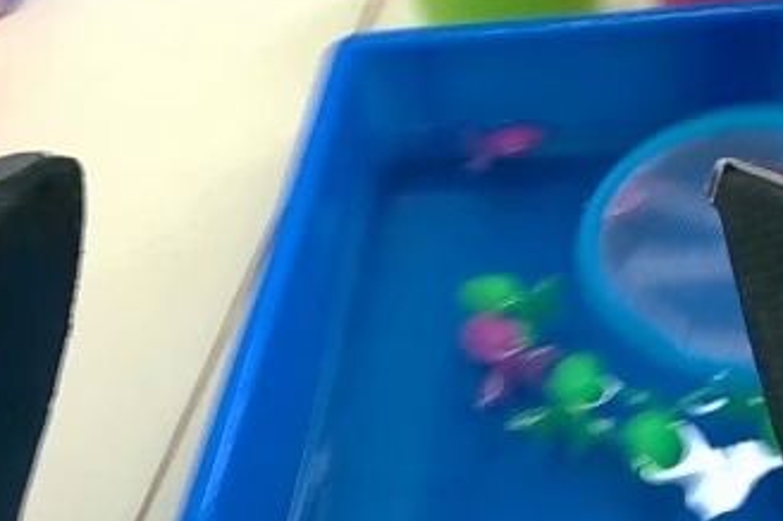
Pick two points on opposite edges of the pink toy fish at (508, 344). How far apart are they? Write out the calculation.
Physical size ≈ 2.5 cm
Opposite edges: (501, 317), (521, 386)
Size in the image = sqrt((521 - 501)^2 + (386 - 317)^2) = 72 px
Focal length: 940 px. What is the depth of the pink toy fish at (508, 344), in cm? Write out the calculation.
Depth = focal length * physical size / size in the image = 940 * 2.5 / 72 = 32.6 cm
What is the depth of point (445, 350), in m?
0.334
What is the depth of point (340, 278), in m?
0.363
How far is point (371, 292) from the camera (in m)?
0.364
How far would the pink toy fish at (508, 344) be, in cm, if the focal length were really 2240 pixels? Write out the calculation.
Depth = focal length * physical size / size in the image = 2240 * 2.5 / 72 = 77.8 cm
